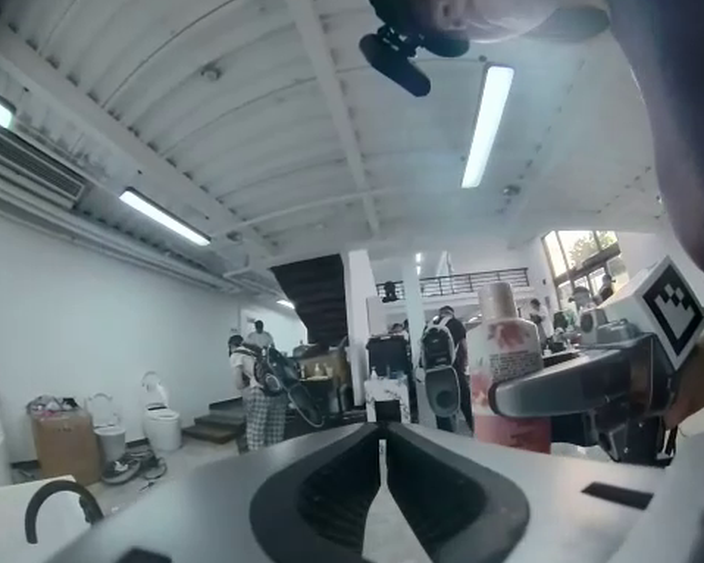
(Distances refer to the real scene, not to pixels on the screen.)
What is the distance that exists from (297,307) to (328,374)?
2.159 m

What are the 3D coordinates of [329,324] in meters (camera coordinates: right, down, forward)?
(-0.484, 0.907, 4.721)

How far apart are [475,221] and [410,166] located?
1.495 meters

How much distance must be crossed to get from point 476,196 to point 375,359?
8.532ft

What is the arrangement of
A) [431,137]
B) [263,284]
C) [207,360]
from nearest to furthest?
[431,137], [207,360], [263,284]

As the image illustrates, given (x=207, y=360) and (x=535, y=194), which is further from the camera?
(x=207, y=360)

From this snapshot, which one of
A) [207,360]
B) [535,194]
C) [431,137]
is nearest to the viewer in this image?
[431,137]

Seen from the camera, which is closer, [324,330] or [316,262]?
[316,262]

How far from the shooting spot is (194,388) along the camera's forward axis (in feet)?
10.628

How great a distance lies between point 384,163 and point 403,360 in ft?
7.847

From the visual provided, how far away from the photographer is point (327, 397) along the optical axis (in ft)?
8.662

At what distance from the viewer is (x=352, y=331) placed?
316.7cm

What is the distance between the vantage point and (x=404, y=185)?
96.41 inches

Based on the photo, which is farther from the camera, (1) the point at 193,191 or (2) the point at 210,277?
(2) the point at 210,277

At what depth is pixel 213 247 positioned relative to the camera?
3301 mm

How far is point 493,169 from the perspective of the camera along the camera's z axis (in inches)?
85.04

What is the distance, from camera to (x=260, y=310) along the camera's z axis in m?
5.354

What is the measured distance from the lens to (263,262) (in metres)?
3.626

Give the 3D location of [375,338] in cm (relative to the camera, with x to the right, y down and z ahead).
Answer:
(32.3, 80.4, 303.0)

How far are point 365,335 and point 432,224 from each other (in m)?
2.138

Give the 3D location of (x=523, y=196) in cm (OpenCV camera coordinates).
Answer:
(210.5, -116.7, 229.0)

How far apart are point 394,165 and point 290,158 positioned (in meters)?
1.050

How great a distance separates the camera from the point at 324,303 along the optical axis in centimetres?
442.1
